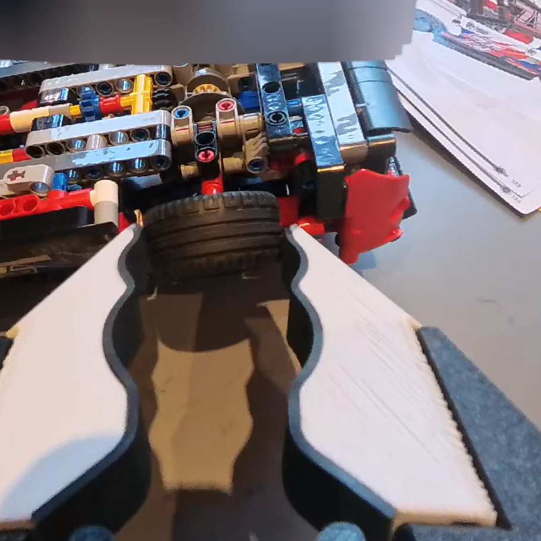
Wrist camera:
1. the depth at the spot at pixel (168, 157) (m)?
Maybe 0.163 m.
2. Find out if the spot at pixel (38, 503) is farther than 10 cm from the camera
Nope
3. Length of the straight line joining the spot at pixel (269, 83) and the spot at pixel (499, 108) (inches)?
Roughly 7.0 in in a straight line.
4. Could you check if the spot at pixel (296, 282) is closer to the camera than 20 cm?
Yep
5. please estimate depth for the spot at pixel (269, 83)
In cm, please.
Approximately 17.4 cm.
